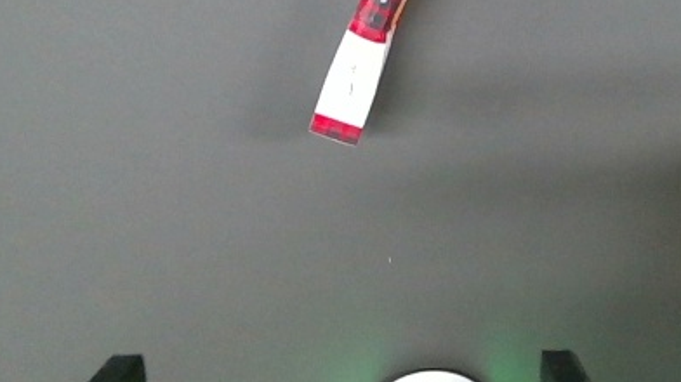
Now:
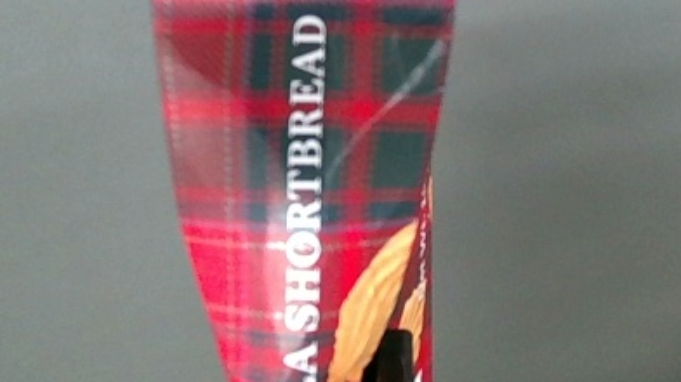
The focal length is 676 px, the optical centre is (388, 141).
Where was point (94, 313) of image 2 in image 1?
[199, 57]
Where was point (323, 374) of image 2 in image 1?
moved
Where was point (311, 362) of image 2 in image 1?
moved
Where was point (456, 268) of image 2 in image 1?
[484, 59]
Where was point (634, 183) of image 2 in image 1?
[636, 9]
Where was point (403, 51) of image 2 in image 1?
moved
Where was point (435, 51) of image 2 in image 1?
moved
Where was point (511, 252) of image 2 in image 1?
[530, 52]
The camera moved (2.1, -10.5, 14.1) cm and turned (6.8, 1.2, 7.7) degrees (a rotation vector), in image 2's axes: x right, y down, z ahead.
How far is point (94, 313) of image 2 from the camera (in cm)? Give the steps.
Match in image 1: (199, 57)
Lens distortion: small
Without the rotation = (199, 57) rotated by (-6.8, -1.2, -7.7) degrees = (181, 164)
Shift in y = 164 - 313 = -149 px
Pixels from centre = 164 - 141 = 23 px
Depth = (focal length * move down - pixels from centre * move ahead) / shift = (676 * (-10.5) - 23 * 14.1) / (-149) = (-7098 - 324.3) / (-149) = -7422.3 / (-149) = 49.8 cm
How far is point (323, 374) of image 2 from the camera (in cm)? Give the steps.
Match in image 1: it moved, so can't triangulate
Estimated depth ≈ 9.0 cm
